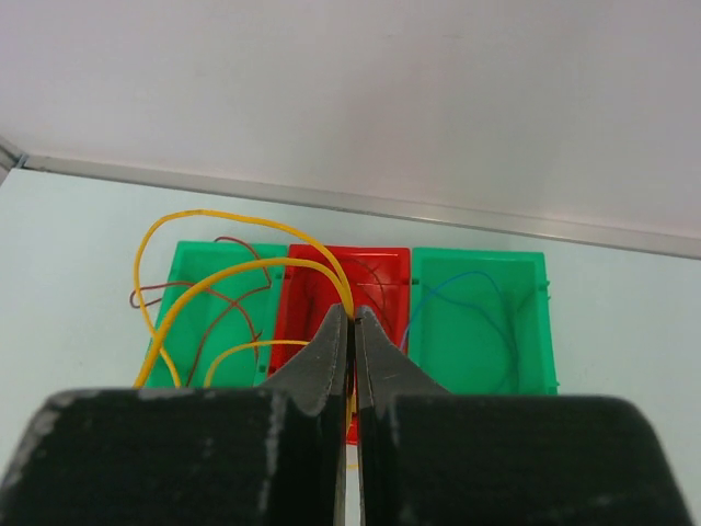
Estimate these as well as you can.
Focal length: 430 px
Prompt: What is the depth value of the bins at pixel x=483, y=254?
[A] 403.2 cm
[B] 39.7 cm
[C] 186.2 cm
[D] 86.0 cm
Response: [B] 39.7 cm

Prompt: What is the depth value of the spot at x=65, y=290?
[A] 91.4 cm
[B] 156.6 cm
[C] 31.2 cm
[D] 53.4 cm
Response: [D] 53.4 cm

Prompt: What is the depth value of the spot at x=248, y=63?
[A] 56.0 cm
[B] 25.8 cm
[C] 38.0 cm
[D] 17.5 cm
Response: [C] 38.0 cm

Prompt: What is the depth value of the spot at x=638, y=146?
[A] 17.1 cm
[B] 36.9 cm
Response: [B] 36.9 cm

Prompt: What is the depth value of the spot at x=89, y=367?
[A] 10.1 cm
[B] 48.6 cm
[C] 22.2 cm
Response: [B] 48.6 cm

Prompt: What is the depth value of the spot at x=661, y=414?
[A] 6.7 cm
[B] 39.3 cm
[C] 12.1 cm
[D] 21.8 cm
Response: [B] 39.3 cm

